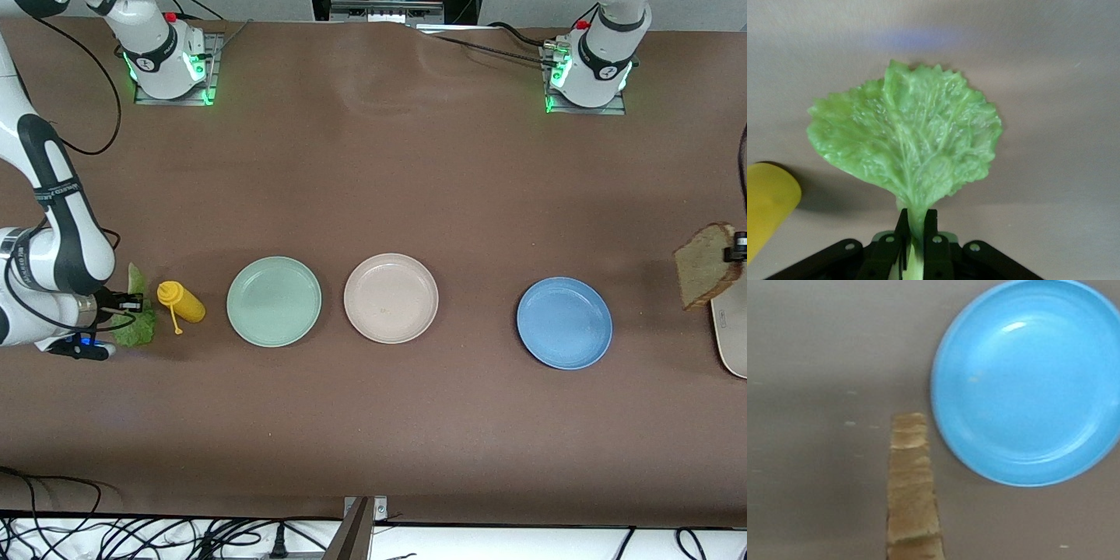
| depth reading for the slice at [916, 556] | 13.4 centimetres |
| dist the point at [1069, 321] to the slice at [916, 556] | 37.5 centimetres |
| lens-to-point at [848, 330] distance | 45.2 centimetres |
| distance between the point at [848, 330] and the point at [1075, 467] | 25.9 centimetres |
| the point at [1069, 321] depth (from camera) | 46.0 centimetres |
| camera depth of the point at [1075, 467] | 48.5 centimetres |
